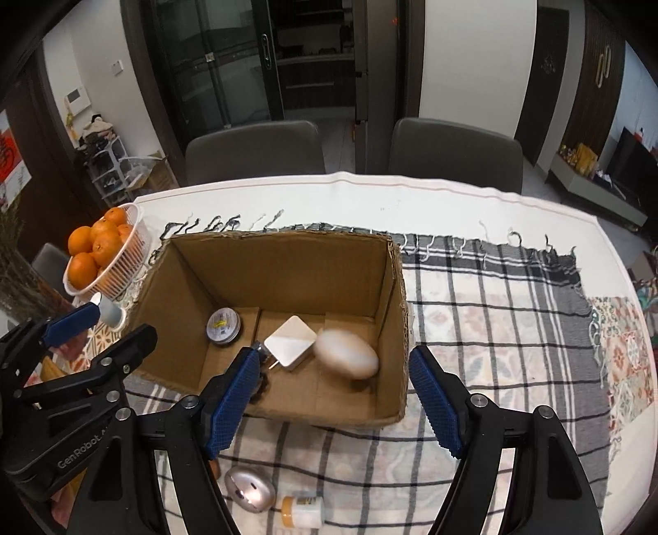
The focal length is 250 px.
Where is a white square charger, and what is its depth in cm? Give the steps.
Pixel: (290, 343)
Edges: (275, 358), (307, 325)
Size in pixels = √((307 − 275)² + (358 − 325)²) = 46 px
True size ≈ 5.4 cm
Distance = focal length × true size / size in pixels = 250 × 5.4 / 46 = 29.3 cm
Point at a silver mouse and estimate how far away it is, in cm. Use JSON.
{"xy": [249, 488], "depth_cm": 19.2}
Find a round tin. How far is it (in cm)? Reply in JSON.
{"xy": [223, 325], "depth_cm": 29.9}
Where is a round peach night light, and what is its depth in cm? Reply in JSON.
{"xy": [346, 355], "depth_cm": 25.3}
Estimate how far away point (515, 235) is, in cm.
40.4
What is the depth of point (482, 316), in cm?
31.8
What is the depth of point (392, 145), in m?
0.520
